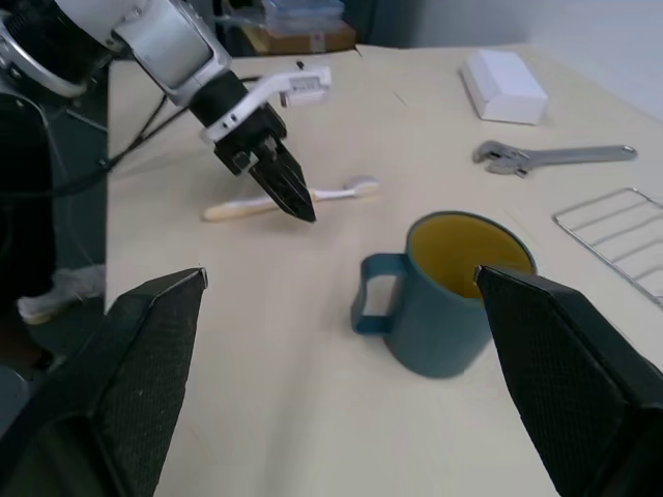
In this photo, of the spot at [526, 395] and the spot at [329, 37], the one closer to the camera is the spot at [526, 395].
In this photo, of the spot at [175, 363] and the spot at [443, 221], the one closer to the camera is the spot at [175, 363].
In this photo, of the spot at [629, 210] and the spot at [151, 324], the one closer to the camera is the spot at [151, 324].
In the real scene, the spot at [443, 221] and the spot at [526, 395] are separated by 21 centimetres, point to point.
The camera is separated from the spot at [124, 180] by 43 centimetres.
